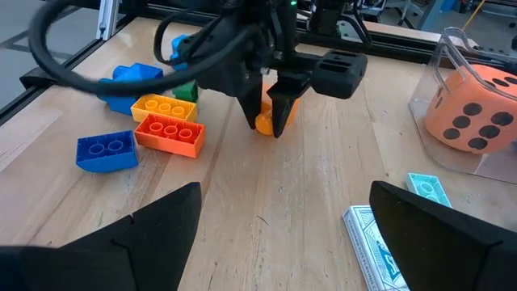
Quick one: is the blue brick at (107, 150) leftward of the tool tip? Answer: yes
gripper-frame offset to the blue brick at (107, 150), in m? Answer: left by 0.152 metres; down by 0.032 metres; forward by 0.126 metres
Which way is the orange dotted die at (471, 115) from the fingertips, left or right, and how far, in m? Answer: right by 0.229 metres
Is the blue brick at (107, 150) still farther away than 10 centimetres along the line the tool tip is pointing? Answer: yes
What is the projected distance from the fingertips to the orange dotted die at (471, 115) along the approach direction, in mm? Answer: about 190 millimetres
